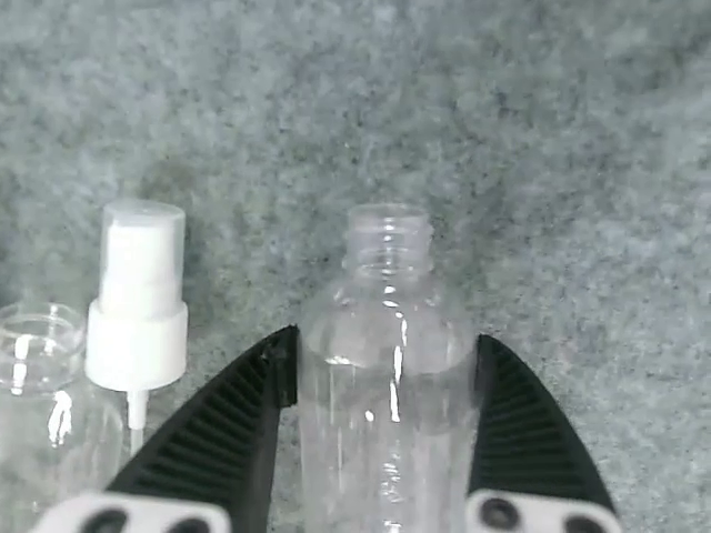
please estimate depth for the spot at column 641, row 295
In centimeters, please.
Answer:
14.1 centimetres or so.
So is the spot at column 192, row 223 further from the camera than 9 centimetres, would you say?
Answer:
Yep
Guess how far the spot at column 664, row 262 is from the lens. In centimeters, please.
Answer:
Estimated at 13.8 centimetres.
Find the distance between the spot at column 174, row 48 and the camera. In centimeters, please.
Answer:
12.0 centimetres.
Guess how far the spot at column 638, row 198 is from the lens. In centimeters, please.
Answer:
13.3 centimetres from the camera.
Need depth of the spot at column 512, row 81 from the camera. In centimeters, please.
Answer:
Around 12.4 centimetres.
